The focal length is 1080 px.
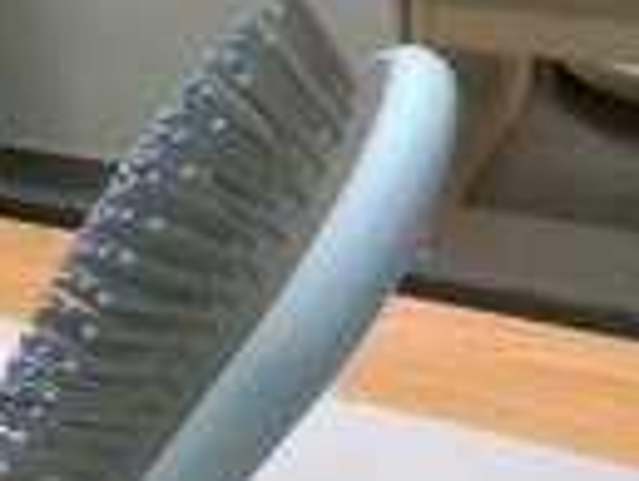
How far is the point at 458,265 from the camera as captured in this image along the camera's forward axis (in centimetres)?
158.9

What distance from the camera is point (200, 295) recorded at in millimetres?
153

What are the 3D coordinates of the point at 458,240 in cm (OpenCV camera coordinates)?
(21.4, 0.1, 165.0)

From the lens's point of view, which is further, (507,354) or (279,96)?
(507,354)

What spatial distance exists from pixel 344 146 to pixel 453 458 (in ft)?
0.785

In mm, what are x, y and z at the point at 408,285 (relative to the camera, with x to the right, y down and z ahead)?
(130, 65, 1555)

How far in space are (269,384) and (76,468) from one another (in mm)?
42

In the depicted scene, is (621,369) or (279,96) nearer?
(279,96)

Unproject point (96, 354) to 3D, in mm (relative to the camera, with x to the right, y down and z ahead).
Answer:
(-33, 17, 160)

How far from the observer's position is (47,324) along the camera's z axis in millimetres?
170

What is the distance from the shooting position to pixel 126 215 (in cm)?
15.5

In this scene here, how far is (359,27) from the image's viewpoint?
4.795ft

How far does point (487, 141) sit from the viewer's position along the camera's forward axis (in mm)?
1820

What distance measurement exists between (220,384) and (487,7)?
52.61 inches

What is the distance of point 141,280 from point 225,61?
33 mm

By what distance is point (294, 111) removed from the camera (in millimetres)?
152

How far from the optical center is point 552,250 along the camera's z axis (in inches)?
63.10

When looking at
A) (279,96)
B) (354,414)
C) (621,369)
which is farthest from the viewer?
(621,369)

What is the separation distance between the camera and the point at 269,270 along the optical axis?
14.7 centimetres

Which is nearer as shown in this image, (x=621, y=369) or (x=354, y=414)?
(x=354, y=414)

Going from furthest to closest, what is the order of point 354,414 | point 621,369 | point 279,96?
point 621,369 > point 354,414 > point 279,96

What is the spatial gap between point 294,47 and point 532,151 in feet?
5.769
